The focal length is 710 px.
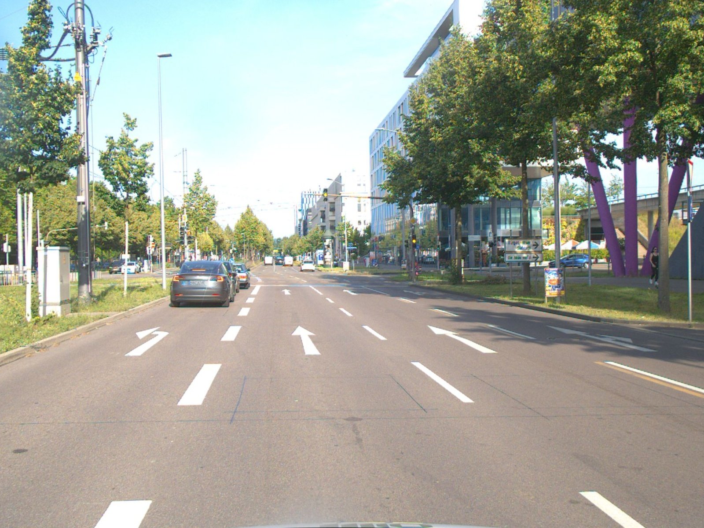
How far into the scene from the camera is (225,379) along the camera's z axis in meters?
9.43

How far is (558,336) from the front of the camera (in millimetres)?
15168

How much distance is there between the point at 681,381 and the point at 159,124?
2680 centimetres

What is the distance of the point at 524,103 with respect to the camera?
2515 cm

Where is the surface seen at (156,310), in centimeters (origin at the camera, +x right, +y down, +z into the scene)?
(-637, 146, 2306)

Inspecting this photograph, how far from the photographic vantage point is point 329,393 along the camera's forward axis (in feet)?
27.6

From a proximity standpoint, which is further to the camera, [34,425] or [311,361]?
[311,361]

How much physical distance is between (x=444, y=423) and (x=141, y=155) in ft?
68.1

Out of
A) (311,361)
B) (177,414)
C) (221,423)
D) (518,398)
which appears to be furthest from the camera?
(311,361)

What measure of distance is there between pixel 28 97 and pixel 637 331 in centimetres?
1406

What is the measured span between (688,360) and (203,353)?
7.86m

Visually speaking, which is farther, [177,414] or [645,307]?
[645,307]

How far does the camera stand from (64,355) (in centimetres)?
1175

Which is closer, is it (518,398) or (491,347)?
(518,398)

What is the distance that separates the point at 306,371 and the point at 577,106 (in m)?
12.9

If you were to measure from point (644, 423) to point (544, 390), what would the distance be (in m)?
1.76

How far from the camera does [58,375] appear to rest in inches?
382

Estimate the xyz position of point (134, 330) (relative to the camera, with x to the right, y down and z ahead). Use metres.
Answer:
(-5.03, 1.47, 16.33)

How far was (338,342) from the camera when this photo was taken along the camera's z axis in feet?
45.4

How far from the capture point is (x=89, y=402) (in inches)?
306

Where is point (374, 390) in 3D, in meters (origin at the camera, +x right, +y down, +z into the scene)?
(0.27, 1.45, 8.55)

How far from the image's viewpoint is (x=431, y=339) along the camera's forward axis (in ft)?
47.7

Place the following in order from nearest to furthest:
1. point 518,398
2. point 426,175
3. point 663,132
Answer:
point 518,398
point 663,132
point 426,175
